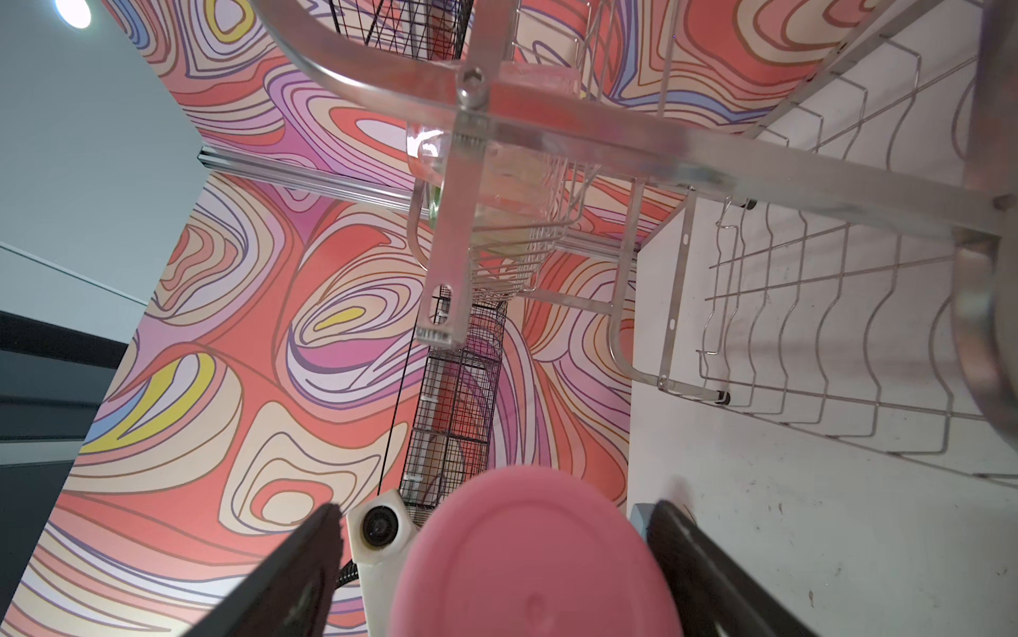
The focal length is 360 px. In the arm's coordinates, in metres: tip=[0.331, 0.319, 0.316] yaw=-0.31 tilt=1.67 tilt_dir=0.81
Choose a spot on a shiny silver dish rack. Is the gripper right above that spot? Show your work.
Shiny silver dish rack: pixel (871, 204)
Where the gripper would land: right of the picture
Offset right in the picture ≈ 0.109 m, after correcting for the viewing angle (in raw pixels, the point is left of the landing spot)
Offset up in the picture ≈ 0.017 m
Picture right, in the arm's axes = (cos(yaw), sin(yaw)) = (cos(-0.31), sin(-0.31)) = (0.952, -0.305)
Picture up, in the arm's axes = (-sin(yaw), cos(yaw)) = (0.305, 0.952)
Move = offset right * picture right + offset up * picture up = 0.109 * (0.952, -0.305) + 0.017 * (0.305, 0.952) = (0.109, -0.017) m
New position = tip + move = (0.331, 0.319) + (0.109, -0.017) = (0.440, 0.302) m
Distance to move = sqrt(0.109^2 + (-0.017)^2) = 0.110 m
Lined up (within 0.02 m)? 0.110 >= 0.02, so no
